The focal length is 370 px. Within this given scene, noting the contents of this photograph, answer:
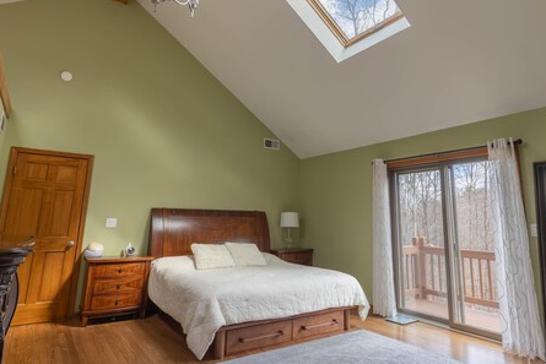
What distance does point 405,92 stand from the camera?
12.9 ft

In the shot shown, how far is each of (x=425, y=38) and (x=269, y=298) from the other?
9.23 feet

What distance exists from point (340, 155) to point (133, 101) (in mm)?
3036

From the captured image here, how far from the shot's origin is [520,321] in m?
3.28

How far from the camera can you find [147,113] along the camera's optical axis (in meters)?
5.19

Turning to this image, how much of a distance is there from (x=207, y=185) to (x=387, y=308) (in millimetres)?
2964

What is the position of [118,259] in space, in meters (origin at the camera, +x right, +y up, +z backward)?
(-1.76, -0.87, -4.48)

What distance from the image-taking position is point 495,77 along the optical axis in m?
3.24

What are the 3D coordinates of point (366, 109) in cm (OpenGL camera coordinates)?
(117, 91, -448)

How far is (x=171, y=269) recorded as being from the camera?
14.1 ft

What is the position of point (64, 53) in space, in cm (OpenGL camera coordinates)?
(-258, 161, -470)

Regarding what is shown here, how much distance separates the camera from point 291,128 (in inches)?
227

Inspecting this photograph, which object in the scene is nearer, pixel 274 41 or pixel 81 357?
pixel 81 357

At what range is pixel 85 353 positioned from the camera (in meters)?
3.51

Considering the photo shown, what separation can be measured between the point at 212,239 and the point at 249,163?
132 cm

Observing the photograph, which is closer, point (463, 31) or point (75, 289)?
point (463, 31)

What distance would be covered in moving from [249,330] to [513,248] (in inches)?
101

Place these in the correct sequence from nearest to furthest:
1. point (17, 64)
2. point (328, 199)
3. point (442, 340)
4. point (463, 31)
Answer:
point (463, 31)
point (442, 340)
point (17, 64)
point (328, 199)

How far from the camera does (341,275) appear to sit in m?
4.10

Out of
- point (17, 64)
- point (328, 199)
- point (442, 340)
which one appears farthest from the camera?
point (328, 199)

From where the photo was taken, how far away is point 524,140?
11.1 feet

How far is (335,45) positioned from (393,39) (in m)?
0.76

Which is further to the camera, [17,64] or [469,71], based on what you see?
[17,64]
